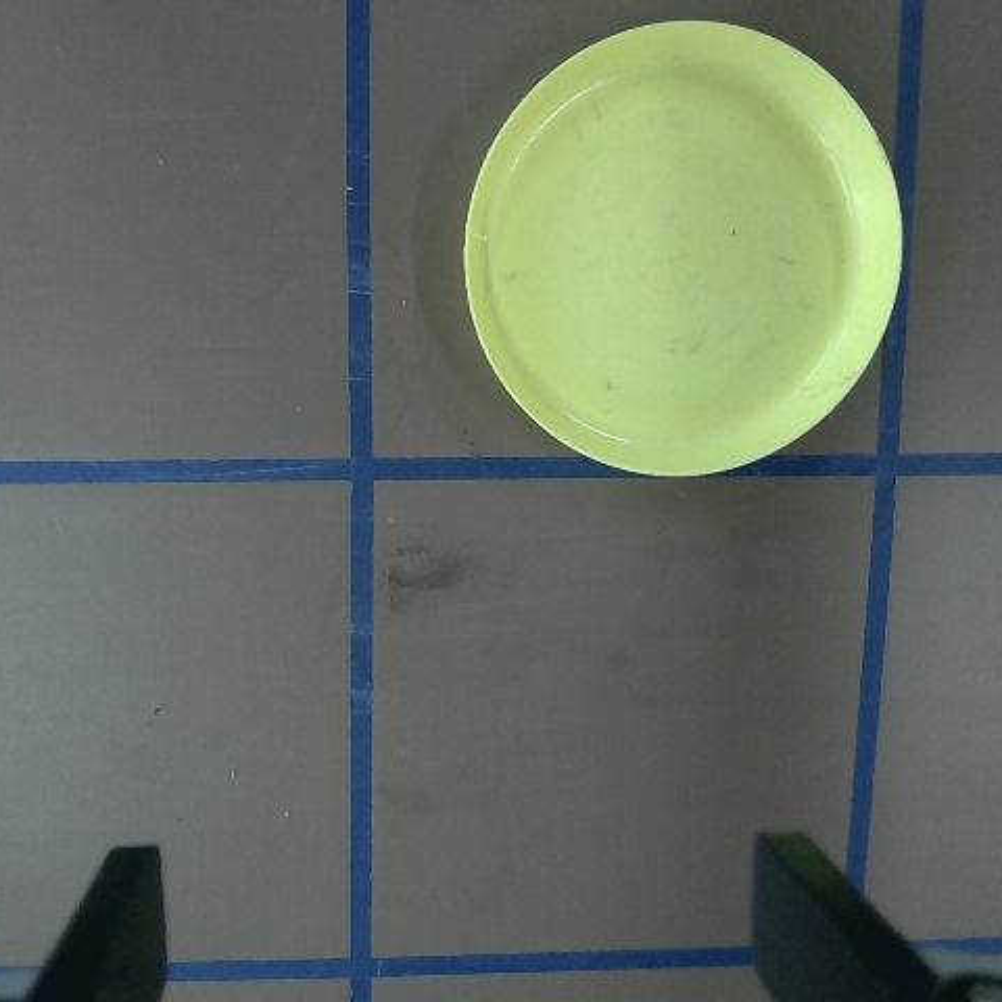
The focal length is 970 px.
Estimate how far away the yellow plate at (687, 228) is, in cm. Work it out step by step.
Physical span ≈ 18.4 cm
Edges: (466, 247), (900, 247)
Span in the image = 900 - 466 = 434 px
Depth = focal length * physical span / span in the image = 970 * 18.4 / 434 = 41.1 cm
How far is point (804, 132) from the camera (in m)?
0.409
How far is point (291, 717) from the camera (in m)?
0.442
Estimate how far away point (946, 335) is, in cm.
42.9
